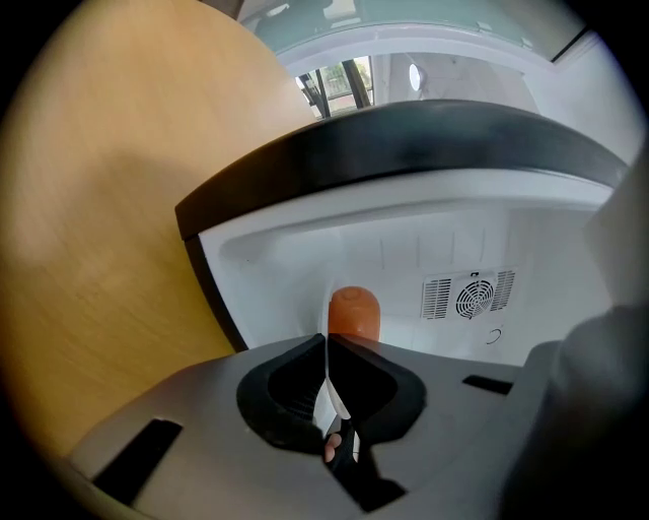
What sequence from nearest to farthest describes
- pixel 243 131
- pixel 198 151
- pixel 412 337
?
pixel 198 151, pixel 243 131, pixel 412 337

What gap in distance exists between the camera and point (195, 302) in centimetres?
9.2

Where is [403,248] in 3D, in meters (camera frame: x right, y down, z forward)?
(0.123, -0.016, 0.229)

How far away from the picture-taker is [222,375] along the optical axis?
5.2 cm

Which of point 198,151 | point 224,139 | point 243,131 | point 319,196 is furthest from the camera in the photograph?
point 243,131

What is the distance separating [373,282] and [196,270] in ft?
0.819

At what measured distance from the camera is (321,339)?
0.096 metres

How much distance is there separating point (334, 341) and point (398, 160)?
0.101 meters

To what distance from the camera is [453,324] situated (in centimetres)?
24.1

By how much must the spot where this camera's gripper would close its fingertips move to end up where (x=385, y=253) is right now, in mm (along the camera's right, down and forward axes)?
(89, -62, 129)

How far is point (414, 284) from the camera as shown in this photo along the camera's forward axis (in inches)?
9.59

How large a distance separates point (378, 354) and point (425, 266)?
211 mm

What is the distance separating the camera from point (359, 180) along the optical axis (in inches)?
1.49

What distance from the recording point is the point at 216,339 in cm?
10.1

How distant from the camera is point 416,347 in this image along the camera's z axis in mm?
283

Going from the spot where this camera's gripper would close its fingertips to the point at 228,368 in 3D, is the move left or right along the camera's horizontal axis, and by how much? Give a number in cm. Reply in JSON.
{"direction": "left", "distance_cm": 5.5}

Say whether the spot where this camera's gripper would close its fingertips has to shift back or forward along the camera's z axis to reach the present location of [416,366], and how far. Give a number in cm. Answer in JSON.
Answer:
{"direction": "back", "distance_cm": 5.3}

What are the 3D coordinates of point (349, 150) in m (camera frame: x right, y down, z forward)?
(0.006, -0.029, 0.036)

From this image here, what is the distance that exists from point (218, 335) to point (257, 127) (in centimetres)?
25.4

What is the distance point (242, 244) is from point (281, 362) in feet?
0.199

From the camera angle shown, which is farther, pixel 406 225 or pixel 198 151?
pixel 406 225

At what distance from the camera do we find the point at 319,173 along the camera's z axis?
0.129 ft

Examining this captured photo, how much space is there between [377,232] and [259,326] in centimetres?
20.6

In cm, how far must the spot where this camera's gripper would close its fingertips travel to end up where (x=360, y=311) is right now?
2.3

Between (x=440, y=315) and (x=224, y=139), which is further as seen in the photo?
(x=440, y=315)

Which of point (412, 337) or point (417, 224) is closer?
point (417, 224)

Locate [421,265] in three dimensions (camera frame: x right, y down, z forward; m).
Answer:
(0.157, 0.012, 0.229)
